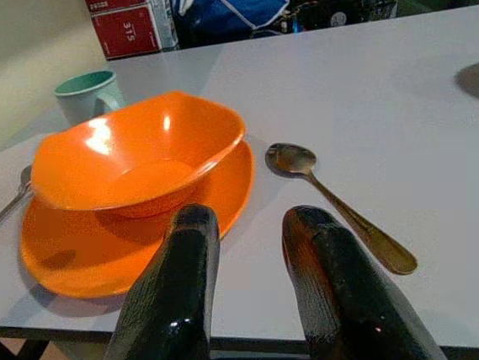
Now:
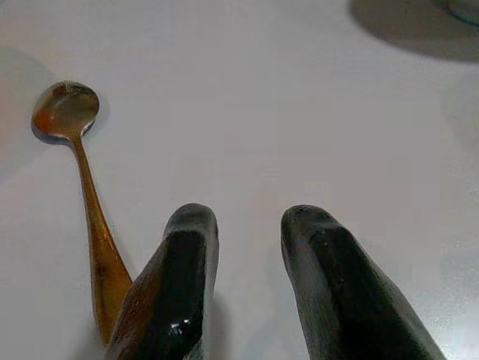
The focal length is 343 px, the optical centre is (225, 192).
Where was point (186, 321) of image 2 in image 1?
on the gripper
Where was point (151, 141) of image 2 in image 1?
[358, 172]
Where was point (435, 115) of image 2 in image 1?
out of view
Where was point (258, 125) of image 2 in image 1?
[426, 158]
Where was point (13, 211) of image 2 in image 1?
hidden
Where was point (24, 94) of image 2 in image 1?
[254, 153]
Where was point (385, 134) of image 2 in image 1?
out of view
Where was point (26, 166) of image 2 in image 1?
[283, 191]
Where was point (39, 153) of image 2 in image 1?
[287, 183]
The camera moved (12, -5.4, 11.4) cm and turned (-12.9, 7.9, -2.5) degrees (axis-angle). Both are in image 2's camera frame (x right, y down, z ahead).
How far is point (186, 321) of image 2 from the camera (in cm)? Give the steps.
Same point in image 1: it moves with the camera, so can't triangulate
Depth by eye ≈ 6.0 cm
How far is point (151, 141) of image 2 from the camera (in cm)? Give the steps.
Same point in image 1: (358, 172)
Lens distortion: small
Without the rotation = (358, 172) rotated by (12.9, -7.9, 2.5) degrees = (312, 100)
Parallax in x = 312 - 151 = 161 px
Pixels from centre = 312 - 225 = 87 px
Depth = (focal length * move right - pixels from centre * move ahead) / parallax = (343 * 12 - 87 * 11.4) / 161 = (4116 - 991.8) / 161 = 3124.2 / 161 = 19.4 cm
